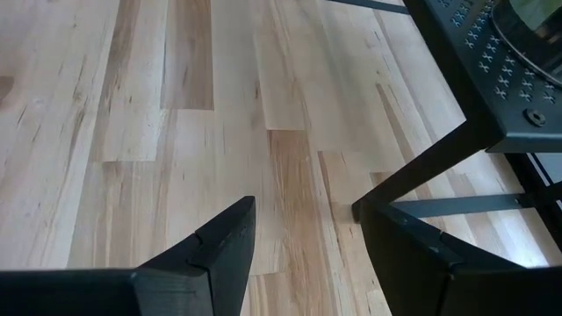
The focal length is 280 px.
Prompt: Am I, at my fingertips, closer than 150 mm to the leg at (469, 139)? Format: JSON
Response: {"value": true}

